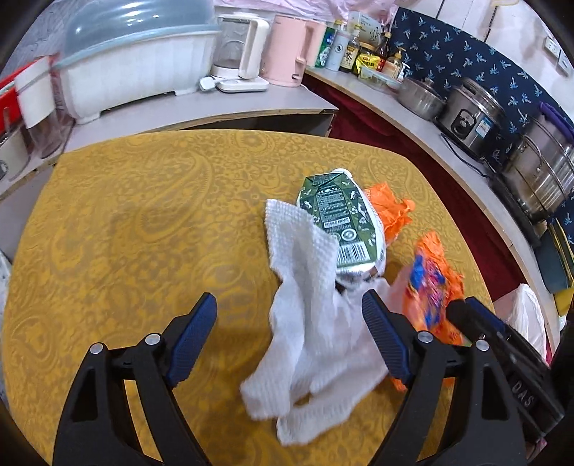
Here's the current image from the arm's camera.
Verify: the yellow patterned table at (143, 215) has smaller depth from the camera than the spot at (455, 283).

nope

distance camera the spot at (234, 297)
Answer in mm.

165 mm

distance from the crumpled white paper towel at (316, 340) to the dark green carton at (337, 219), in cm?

10.0 cm

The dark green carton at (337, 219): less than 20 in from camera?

yep

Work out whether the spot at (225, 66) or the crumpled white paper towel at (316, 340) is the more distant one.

the spot at (225, 66)

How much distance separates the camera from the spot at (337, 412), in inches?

3.8 in

